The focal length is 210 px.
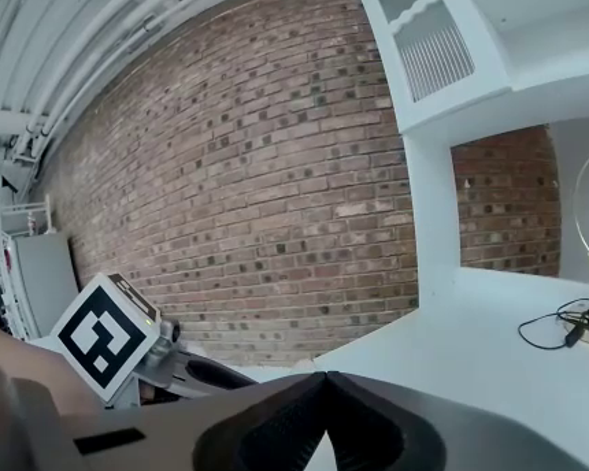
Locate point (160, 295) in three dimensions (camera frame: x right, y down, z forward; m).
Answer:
(-0.850, 0.343, 1.178)

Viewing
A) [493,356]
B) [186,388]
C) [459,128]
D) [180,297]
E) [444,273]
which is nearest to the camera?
[186,388]

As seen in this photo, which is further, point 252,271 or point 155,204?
point 155,204

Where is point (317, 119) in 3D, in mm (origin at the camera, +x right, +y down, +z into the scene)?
(83, -488, 831)

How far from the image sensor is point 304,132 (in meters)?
0.849

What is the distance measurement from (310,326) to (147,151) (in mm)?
1376

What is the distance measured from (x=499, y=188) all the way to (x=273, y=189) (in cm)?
96.7

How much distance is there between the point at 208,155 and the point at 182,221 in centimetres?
36.1

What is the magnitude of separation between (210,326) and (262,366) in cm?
36.9

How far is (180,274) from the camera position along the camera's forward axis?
1.105 meters

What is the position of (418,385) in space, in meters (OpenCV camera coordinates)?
(0.204, 0.248, 0.250)

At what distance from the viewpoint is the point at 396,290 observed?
2.537 ft

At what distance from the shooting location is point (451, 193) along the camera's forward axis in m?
0.582

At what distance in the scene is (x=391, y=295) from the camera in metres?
0.781

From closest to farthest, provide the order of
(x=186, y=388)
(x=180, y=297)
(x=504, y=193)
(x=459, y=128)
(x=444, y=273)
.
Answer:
1. (x=186, y=388)
2. (x=459, y=128)
3. (x=444, y=273)
4. (x=504, y=193)
5. (x=180, y=297)

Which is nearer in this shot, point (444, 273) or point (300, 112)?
point (444, 273)

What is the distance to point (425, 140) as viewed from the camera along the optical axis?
0.523 metres

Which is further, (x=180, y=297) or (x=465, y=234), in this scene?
(x=180, y=297)

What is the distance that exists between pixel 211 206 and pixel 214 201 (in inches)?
1.00

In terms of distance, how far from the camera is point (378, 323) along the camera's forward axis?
0.804 m

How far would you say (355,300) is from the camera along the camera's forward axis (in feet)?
2.718

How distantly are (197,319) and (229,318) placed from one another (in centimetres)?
23.3

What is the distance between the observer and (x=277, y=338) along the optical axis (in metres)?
0.954
